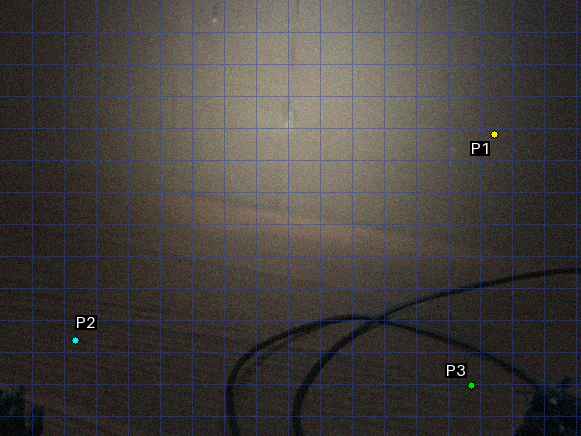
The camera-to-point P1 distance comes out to 56.8 centimeters.
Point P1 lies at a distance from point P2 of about 46.6 centimeters.
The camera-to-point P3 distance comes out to 38.8 centimeters.
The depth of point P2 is 39.2 centimeters.
